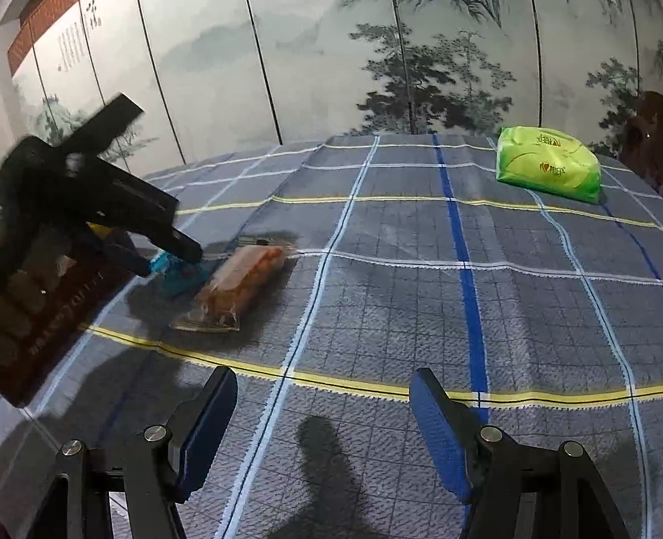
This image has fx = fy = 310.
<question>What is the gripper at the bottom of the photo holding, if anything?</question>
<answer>Nothing, it's empty</answer>
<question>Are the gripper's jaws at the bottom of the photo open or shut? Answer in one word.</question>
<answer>Open</answer>
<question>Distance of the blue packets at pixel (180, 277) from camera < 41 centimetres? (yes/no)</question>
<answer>Yes.</answer>
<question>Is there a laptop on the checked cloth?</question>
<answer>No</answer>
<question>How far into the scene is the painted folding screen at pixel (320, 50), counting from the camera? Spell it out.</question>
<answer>Eighty-five centimetres.</answer>
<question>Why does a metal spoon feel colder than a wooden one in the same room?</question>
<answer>Metal conducts heat away from your hand faster than wood does.</answer>
